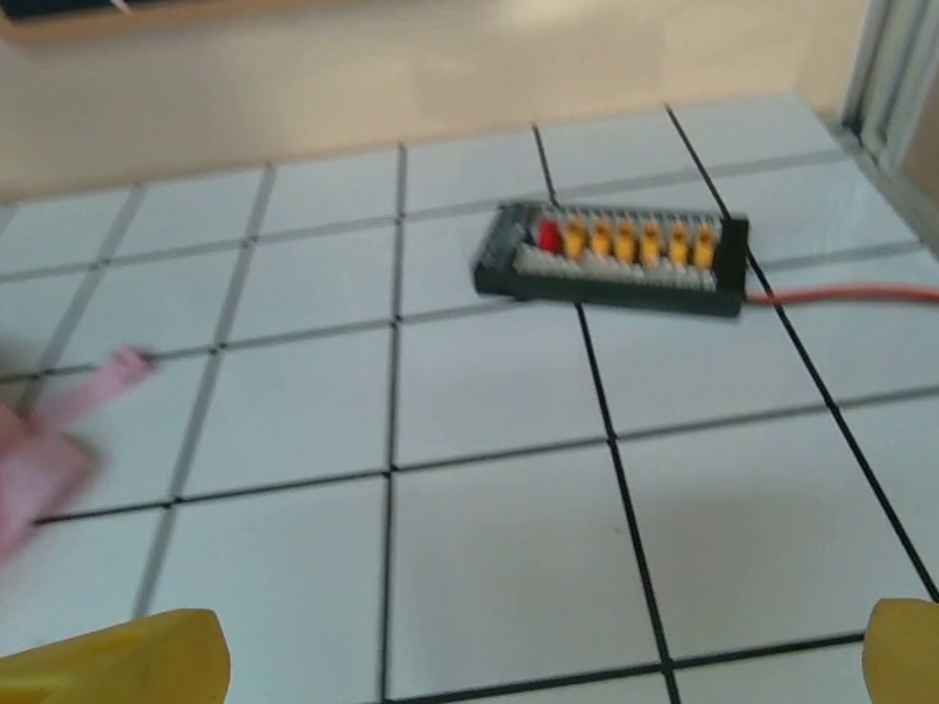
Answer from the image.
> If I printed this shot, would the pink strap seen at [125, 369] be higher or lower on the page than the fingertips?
higher
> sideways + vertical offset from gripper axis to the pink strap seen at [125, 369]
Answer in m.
left: 0.220 m, then down: 0.068 m
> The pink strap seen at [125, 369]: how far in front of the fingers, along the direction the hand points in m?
0.252 m
